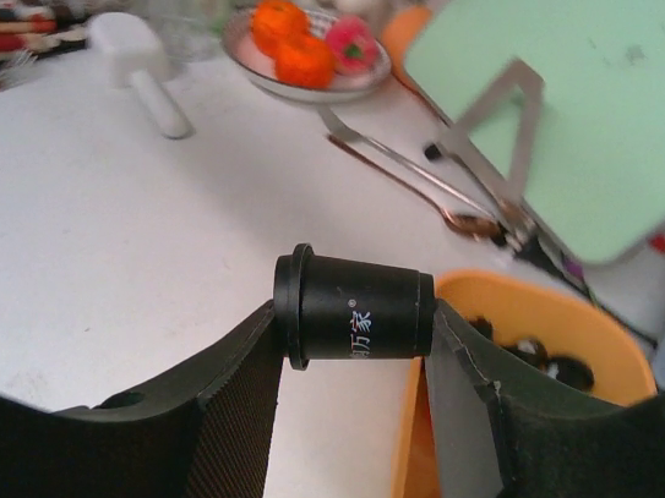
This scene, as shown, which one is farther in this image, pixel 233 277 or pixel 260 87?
pixel 260 87

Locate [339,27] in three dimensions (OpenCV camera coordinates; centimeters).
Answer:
(0.9, -26.2, 57.0)

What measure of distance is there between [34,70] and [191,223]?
26.7cm

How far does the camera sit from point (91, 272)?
0.361m

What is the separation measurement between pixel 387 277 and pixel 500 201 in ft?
1.185

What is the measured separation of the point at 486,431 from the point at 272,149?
44.9 centimetres

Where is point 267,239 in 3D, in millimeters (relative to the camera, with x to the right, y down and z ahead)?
(-55, -8, 415)

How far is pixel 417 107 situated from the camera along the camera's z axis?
0.602 metres

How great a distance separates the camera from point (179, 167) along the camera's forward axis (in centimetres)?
45.3

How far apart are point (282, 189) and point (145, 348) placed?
0.196 m

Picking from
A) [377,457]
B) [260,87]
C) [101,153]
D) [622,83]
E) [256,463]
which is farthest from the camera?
[260,87]

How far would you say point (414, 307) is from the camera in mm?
129

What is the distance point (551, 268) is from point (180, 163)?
14.26 inches

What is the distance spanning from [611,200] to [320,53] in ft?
1.100

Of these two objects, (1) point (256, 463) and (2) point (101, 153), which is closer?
(1) point (256, 463)

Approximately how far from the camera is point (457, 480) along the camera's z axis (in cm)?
9.5

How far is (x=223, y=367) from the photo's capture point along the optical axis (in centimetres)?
9.2

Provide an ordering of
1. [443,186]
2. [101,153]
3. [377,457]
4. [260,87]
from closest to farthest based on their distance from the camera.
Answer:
1. [377,457]
2. [101,153]
3. [443,186]
4. [260,87]

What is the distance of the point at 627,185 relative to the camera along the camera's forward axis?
0.375 m

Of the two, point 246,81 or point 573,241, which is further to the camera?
point 246,81

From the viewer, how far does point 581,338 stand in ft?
1.132

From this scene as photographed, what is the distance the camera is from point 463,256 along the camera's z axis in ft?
1.456

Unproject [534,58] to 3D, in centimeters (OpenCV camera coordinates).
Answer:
(19.2, -18.2, 44.8)
